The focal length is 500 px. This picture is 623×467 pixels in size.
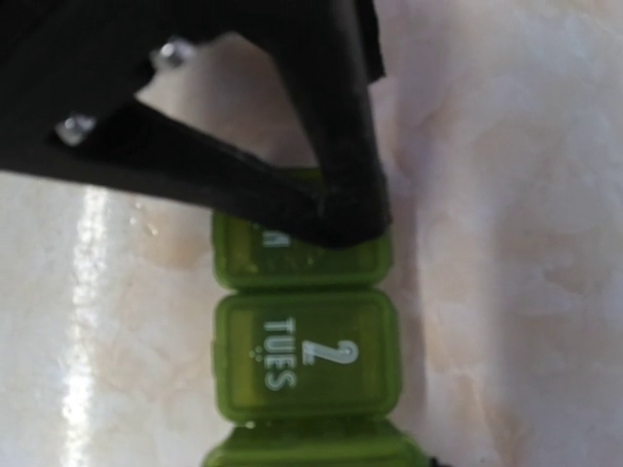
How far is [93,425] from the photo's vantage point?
0.401 feet

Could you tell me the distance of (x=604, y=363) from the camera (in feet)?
0.431

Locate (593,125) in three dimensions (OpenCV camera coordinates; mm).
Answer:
(96, -36, 150)

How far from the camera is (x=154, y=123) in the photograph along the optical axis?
3.39 inches

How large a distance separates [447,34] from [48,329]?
153mm

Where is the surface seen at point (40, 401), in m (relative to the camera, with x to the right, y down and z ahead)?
(-0.073, 0.046, 0.123)

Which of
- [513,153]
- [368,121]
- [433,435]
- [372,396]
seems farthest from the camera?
[513,153]

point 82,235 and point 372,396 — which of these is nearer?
point 372,396

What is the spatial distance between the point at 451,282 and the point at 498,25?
9.2 cm

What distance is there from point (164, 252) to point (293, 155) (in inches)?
1.81

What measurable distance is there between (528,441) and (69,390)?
127 mm

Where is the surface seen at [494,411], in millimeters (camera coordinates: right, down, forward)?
(52, 49, 127)

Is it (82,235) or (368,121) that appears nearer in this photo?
(368,121)

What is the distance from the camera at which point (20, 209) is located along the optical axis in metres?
0.135

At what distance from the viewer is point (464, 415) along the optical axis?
4.99 inches

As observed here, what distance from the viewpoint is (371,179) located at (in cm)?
8.8

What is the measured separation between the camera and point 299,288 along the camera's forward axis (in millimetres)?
111

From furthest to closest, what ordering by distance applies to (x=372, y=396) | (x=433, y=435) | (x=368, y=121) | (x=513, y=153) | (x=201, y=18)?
1. (x=513, y=153)
2. (x=433, y=435)
3. (x=372, y=396)
4. (x=368, y=121)
5. (x=201, y=18)

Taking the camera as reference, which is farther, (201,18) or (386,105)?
(386,105)

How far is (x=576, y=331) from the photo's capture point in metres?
0.133

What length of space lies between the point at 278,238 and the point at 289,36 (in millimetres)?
62

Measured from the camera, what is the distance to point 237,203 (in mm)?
93
